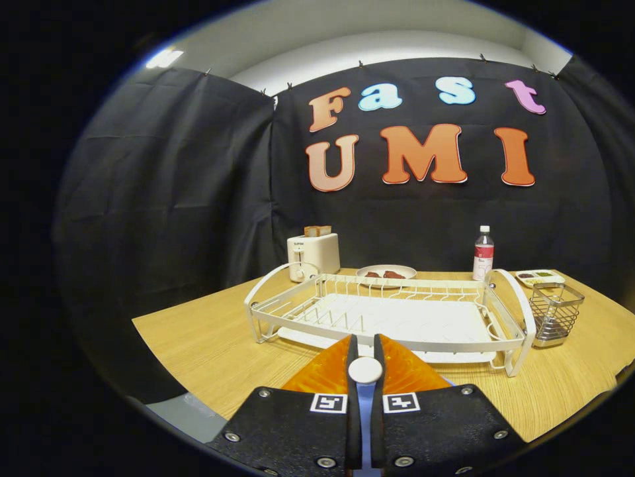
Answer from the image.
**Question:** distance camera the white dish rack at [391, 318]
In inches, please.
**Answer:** approx. 14.4 inches

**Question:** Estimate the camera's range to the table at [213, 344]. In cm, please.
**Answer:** approx. 31.6 centimeters

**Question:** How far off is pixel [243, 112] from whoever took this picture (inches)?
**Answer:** approx. 43.2 inches

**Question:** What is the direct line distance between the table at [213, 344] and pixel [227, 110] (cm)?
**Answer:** approx. 134.4 centimeters

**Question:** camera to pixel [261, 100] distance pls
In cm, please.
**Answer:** approx. 118.1 centimeters

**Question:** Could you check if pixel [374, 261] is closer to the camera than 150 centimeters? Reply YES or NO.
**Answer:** YES

